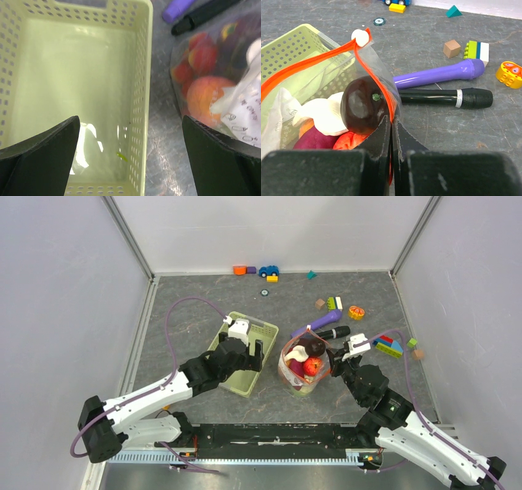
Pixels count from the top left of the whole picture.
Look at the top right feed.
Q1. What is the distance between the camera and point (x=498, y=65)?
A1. That's 0.440 metres.

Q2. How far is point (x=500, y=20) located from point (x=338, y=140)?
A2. Straight line: 0.592 metres.

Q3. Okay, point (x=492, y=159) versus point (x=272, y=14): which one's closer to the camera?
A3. Should be point (x=492, y=159).

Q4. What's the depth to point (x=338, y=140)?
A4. 0.196 metres.

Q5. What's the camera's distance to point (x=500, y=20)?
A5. Somewhere near 0.533 metres.

